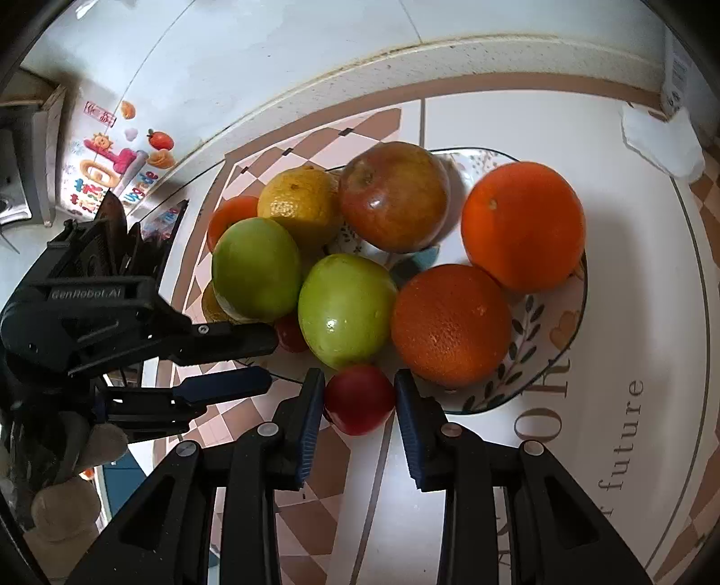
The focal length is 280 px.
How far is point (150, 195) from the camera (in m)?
0.504
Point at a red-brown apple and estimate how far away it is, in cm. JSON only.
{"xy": [394, 196], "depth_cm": 12.7}
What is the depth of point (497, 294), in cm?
10.2
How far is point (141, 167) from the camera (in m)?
0.405
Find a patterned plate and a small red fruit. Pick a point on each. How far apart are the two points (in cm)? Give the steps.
Patterned plate: pixel (547, 331), depth: about 11.1 cm
Small red fruit: pixel (359, 398), depth: about 10.1 cm
Difference in the image plane: about 9.4 cm
Depth difference = 11.1 - 10.1 = 1.0 cm
Straight-line distance = sqrt(difference in the image plane^2 + depth difference^2) = sqrt(9.4^2 + 1.0^2) = 9.5 cm
